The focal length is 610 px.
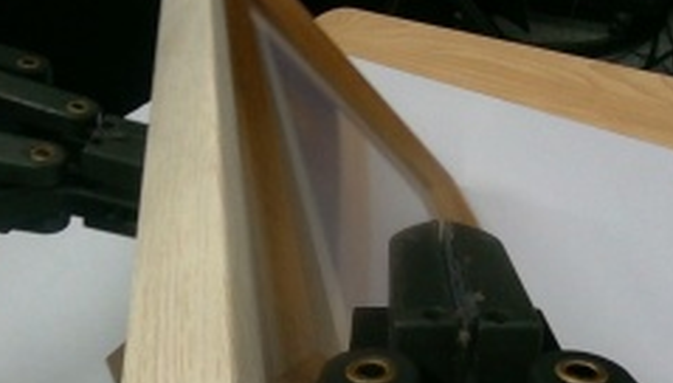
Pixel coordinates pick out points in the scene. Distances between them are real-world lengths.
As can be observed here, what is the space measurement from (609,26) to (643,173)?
4.438 feet

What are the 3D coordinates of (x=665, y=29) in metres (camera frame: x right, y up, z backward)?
(0.843, 0.414, -1.547)

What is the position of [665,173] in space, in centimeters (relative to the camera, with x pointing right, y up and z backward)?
(18.3, 1.0, -33.0)

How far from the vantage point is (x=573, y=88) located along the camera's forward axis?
0.45 metres

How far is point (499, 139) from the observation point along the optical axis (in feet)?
1.30

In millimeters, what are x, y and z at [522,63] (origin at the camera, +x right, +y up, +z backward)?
(149, 102, -492)

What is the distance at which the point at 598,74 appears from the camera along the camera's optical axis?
1.479ft

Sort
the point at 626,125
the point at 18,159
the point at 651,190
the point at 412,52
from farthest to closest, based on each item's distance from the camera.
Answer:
1. the point at 412,52
2. the point at 626,125
3. the point at 651,190
4. the point at 18,159

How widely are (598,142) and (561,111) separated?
0.07 metres

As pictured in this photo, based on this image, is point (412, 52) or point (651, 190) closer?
point (651, 190)

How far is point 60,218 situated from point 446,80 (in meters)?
0.39

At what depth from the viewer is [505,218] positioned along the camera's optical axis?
338 millimetres

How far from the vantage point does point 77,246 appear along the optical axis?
440 mm

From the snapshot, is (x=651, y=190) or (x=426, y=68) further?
(x=426, y=68)

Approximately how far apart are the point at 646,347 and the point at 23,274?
1.292ft

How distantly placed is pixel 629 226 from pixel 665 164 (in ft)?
0.18

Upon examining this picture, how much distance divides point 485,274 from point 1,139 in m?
0.11

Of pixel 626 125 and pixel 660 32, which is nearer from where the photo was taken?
pixel 626 125

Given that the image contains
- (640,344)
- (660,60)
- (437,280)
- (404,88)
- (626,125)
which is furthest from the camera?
(660,60)

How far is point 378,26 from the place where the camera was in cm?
61.6

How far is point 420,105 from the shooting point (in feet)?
1.48

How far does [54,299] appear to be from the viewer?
0.40m

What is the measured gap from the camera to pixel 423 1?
1556 mm
